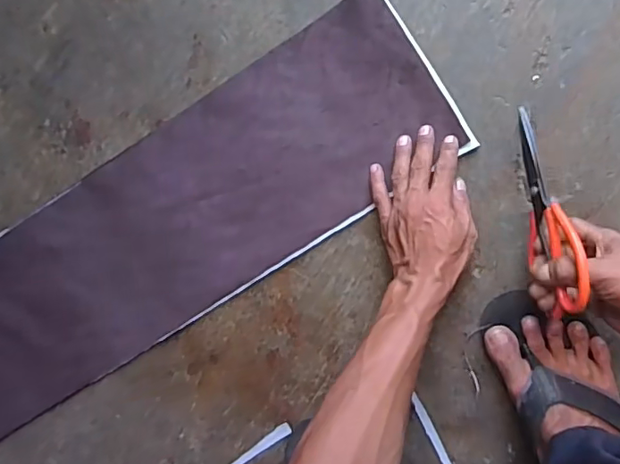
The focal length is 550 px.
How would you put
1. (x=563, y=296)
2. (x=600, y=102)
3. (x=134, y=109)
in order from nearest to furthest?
(x=563, y=296) < (x=600, y=102) < (x=134, y=109)

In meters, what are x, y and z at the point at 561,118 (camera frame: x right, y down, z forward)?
(0.265, -0.120, 0.549)

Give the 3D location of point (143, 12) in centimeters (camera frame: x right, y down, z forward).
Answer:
(-18.7, -25.0, 64.2)

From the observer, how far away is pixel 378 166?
59.0 centimetres

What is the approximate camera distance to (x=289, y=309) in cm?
63.8

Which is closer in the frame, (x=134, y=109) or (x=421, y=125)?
(x=421, y=125)

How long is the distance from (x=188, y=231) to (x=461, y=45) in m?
0.364

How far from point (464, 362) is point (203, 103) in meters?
0.406

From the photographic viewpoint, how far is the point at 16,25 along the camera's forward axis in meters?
0.670

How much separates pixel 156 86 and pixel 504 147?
395 mm

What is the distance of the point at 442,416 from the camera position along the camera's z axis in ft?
2.005

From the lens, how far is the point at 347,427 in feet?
1.360

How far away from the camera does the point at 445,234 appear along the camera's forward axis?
519 mm

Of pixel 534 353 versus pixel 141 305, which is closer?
pixel 534 353

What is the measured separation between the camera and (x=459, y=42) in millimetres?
565

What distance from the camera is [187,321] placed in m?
0.657

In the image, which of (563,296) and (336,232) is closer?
(563,296)

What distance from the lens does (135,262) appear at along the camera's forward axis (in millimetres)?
644

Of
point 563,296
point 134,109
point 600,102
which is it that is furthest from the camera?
point 134,109

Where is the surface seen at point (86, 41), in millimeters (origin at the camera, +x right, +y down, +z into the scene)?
(-255, -221, 661)

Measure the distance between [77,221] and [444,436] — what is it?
47.7cm

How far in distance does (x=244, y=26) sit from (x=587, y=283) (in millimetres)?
444

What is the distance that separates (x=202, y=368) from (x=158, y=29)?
39.4 cm
